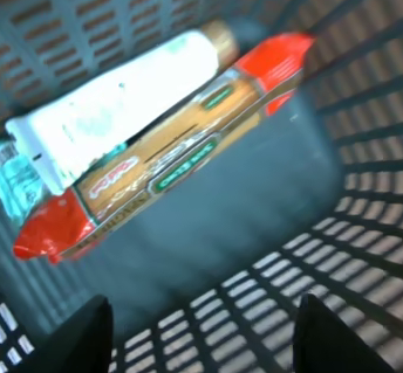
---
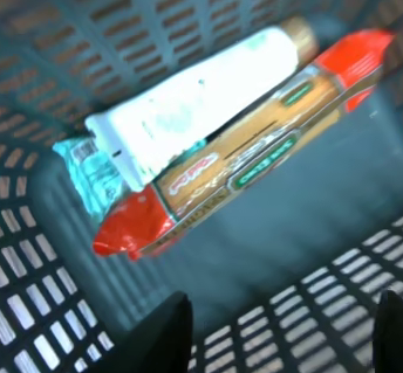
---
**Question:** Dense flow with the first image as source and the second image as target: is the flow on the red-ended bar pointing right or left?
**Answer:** right

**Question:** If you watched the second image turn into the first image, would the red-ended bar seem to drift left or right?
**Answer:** left

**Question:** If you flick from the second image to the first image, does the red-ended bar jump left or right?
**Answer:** left

